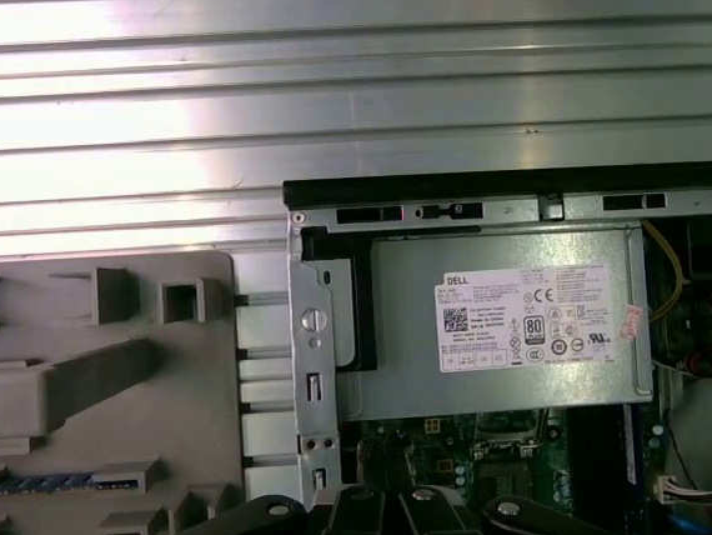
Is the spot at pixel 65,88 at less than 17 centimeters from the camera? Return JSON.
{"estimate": false}

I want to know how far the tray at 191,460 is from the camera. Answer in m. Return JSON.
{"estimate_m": 0.359}

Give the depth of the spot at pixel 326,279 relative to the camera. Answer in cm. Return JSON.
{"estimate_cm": 20.0}

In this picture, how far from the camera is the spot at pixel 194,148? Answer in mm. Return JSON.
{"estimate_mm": 372}

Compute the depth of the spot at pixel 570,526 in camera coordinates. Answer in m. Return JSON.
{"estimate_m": 0.088}

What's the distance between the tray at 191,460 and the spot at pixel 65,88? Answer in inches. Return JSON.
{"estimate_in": 11.6}

